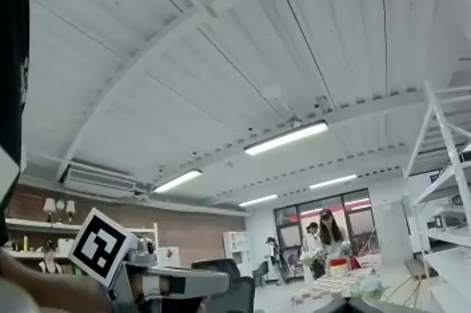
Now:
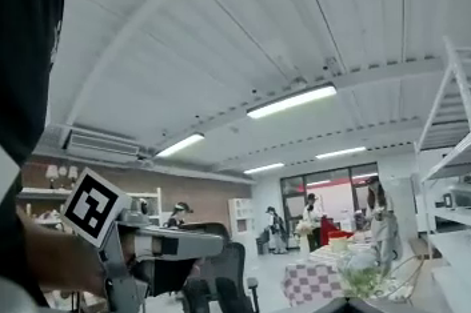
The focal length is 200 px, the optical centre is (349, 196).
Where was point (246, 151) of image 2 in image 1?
[240, 184]
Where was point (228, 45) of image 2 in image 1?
[227, 88]
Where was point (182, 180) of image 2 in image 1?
[177, 214]
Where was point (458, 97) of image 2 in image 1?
[439, 131]
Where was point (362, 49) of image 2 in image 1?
[350, 88]
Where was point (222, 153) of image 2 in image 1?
[217, 187]
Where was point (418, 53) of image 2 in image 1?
[401, 87]
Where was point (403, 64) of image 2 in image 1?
[388, 98]
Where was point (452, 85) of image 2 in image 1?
[434, 121]
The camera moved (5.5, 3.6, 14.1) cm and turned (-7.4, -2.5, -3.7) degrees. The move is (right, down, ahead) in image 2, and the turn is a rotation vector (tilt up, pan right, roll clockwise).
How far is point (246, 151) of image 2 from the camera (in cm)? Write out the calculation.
Same point in image 1: (240, 184)
Lens distortion: too large to triangulate
Estimated depth ≈ 449.4 cm
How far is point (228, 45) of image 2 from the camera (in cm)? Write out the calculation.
Same point in image 1: (227, 88)
Lens distortion: too large to triangulate
Estimated depth ≈ 153.4 cm
